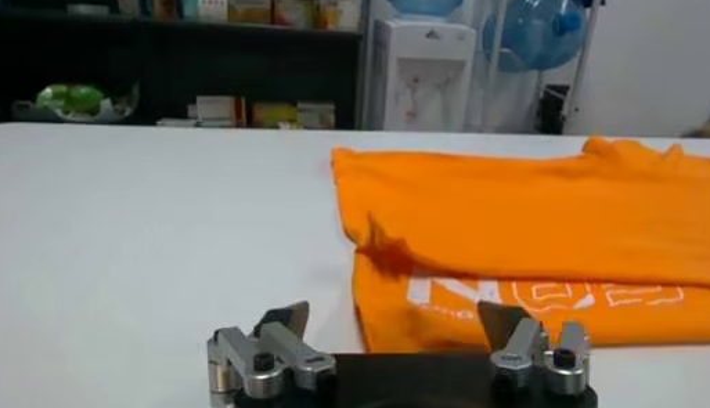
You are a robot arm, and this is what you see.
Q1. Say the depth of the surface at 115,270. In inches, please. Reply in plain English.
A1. The surface at 115,270 has a depth from the camera of 12.0 inches.

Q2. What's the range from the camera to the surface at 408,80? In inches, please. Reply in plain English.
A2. From the viewpoint of this photo, the surface at 408,80 is 59.6 inches away.

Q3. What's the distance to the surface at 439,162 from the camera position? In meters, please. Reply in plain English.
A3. The surface at 439,162 sits 0.492 meters from the camera.

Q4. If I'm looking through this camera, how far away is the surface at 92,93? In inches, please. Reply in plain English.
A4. From the viewpoint of this photo, the surface at 92,93 is 60.7 inches away.

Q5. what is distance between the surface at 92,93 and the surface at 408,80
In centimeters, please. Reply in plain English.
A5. The surface at 92,93 and the surface at 408,80 are 105.1 centimeters apart.

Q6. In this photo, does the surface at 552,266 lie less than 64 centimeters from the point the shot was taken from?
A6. Yep

